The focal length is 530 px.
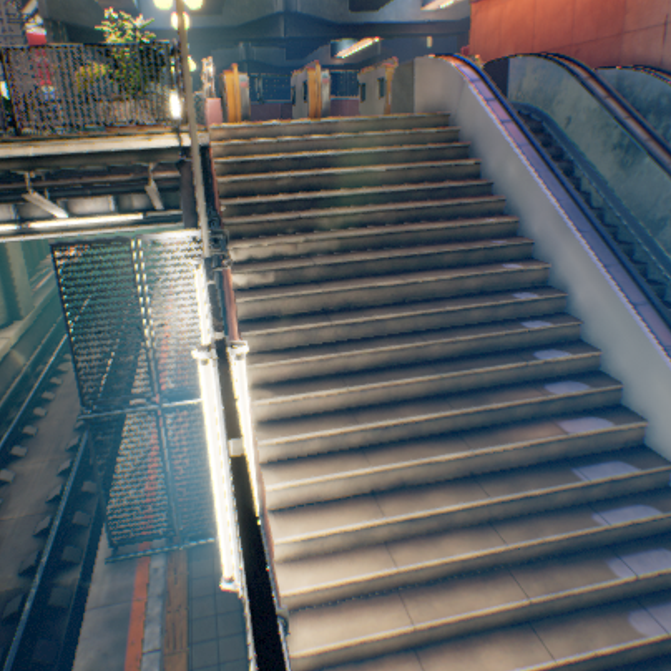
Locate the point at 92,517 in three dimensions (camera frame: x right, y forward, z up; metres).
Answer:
(-5.03, 10.89, -3.69)

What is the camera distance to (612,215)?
331 inches

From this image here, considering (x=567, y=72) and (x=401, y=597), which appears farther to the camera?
(x=567, y=72)

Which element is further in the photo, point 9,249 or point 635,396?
point 9,249

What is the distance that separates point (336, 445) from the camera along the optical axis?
5.40 meters

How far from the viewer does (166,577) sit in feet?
25.9

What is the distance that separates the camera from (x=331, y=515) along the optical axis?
495cm

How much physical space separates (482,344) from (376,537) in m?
2.53

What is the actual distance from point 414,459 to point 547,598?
152 cm

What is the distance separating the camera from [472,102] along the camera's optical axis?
26.4 feet

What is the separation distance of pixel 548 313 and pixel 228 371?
16.6 ft

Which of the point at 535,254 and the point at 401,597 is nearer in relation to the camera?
the point at 401,597

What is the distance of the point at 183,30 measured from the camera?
4433 millimetres

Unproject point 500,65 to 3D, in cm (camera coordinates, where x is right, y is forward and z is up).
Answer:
(327, 1049, 542)

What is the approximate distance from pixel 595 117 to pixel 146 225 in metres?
9.07

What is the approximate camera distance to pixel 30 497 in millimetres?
11488

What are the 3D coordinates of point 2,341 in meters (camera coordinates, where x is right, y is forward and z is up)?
(-11.04, 16.84, -0.15)

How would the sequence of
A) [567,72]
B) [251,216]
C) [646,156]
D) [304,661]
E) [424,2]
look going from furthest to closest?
1. [424,2]
2. [567,72]
3. [646,156]
4. [251,216]
5. [304,661]

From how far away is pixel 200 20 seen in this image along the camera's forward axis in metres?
34.0

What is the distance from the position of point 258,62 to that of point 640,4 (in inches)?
2251

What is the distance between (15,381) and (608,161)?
664 inches

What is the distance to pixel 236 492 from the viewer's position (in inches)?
75.6

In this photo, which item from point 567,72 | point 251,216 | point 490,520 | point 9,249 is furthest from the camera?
point 9,249
